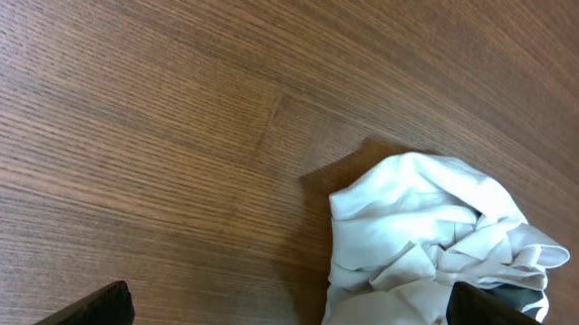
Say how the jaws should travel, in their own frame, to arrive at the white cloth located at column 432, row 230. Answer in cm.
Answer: right by 9.6, down by 5.6 and forward by 11.6
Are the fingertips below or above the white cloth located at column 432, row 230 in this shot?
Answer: Below.
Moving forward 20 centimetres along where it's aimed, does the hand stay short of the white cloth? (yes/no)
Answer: No.
